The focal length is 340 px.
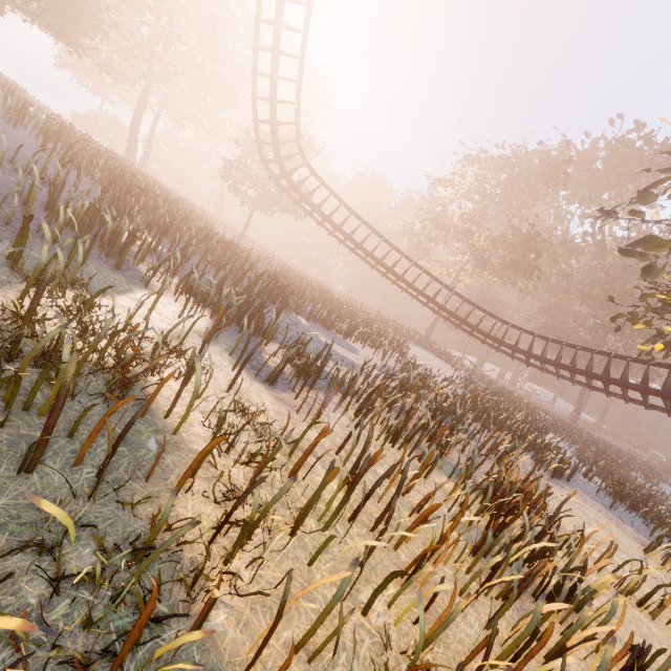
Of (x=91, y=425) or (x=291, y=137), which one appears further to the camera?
(x=291, y=137)

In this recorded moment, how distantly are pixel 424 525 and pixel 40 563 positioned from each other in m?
4.26

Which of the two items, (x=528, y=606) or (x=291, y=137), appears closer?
(x=528, y=606)

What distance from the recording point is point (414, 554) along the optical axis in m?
5.02

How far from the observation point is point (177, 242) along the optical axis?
34.5 ft

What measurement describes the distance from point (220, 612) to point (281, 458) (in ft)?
7.91

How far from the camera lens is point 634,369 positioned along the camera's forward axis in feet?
151

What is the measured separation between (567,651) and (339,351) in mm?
10794

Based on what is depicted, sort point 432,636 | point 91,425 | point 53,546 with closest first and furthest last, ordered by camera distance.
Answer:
point 53,546, point 432,636, point 91,425

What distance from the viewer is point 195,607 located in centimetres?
284

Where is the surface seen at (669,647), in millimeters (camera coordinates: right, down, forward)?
(6644, 6206, 6676)

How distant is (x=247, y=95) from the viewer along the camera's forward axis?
3666cm

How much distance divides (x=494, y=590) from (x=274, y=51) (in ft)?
62.9

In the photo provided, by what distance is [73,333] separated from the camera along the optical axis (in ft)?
12.4

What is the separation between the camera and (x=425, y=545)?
17.5 ft

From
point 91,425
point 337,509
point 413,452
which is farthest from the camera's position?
point 413,452

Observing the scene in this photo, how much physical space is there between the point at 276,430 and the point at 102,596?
3.43 m

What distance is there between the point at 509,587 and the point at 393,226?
76.9 m

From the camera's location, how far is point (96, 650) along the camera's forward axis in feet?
7.50

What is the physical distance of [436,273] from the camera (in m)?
45.8

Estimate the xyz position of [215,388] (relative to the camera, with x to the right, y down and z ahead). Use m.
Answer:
(-2.12, 0.94, 5.93)

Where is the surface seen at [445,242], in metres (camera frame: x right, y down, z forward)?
(12.90, -10.92, 39.50)

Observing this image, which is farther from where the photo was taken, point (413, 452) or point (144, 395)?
point (413, 452)
